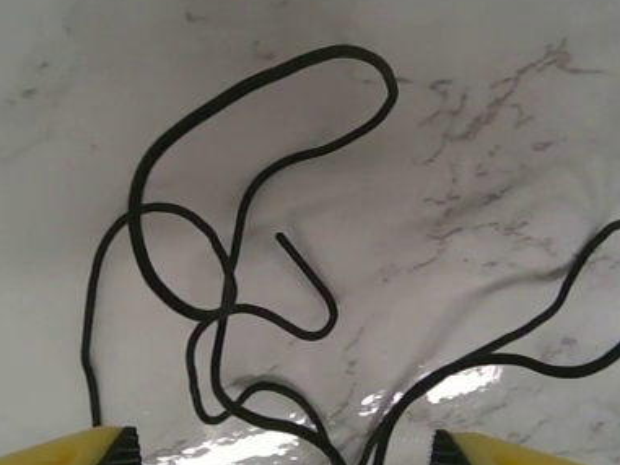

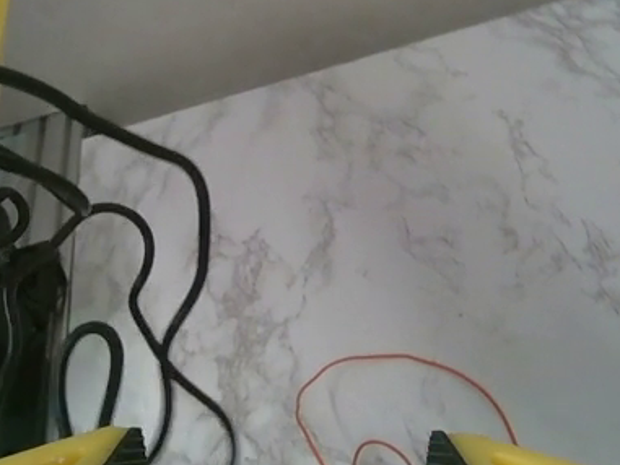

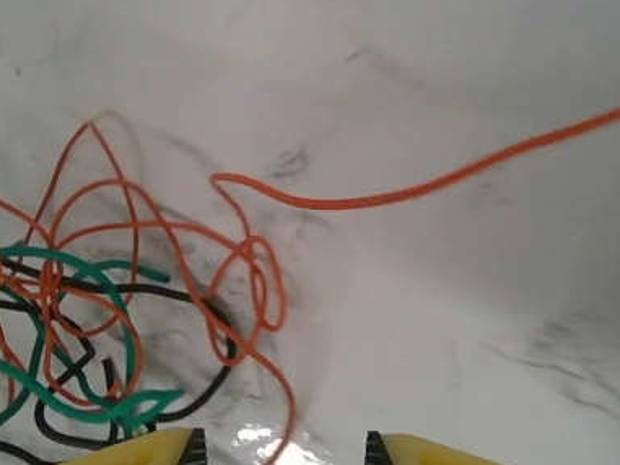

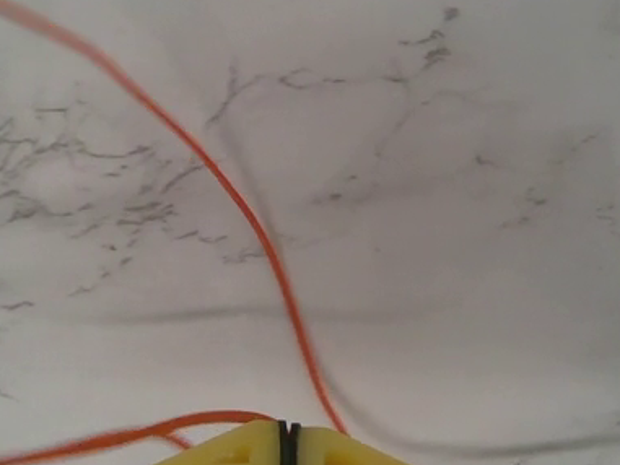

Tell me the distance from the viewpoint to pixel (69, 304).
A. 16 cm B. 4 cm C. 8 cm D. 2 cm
A. 16 cm
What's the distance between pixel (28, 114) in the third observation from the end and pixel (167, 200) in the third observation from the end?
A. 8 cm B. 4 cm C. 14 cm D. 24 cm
D. 24 cm
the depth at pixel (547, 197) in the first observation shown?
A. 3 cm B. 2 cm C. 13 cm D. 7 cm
C. 13 cm
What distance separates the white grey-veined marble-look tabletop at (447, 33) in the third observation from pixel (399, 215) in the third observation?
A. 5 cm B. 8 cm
A. 5 cm
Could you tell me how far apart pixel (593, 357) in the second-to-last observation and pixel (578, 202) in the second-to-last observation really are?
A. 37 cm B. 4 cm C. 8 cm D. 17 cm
B. 4 cm
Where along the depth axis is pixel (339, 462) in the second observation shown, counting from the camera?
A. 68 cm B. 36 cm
B. 36 cm
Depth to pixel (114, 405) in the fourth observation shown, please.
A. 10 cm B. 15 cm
B. 15 cm
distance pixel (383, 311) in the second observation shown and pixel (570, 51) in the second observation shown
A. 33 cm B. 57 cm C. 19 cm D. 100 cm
A. 33 cm
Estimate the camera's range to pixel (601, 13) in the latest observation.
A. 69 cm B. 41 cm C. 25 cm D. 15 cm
D. 15 cm
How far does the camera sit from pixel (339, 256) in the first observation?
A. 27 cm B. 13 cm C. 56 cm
B. 13 cm
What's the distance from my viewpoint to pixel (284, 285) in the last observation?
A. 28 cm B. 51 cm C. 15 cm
C. 15 cm
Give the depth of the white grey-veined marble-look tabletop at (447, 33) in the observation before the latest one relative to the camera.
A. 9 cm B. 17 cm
B. 17 cm
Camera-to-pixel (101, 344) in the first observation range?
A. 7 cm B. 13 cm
B. 13 cm
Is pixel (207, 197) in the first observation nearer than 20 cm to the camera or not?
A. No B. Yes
B. Yes
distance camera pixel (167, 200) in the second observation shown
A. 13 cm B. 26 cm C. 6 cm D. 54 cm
D. 54 cm
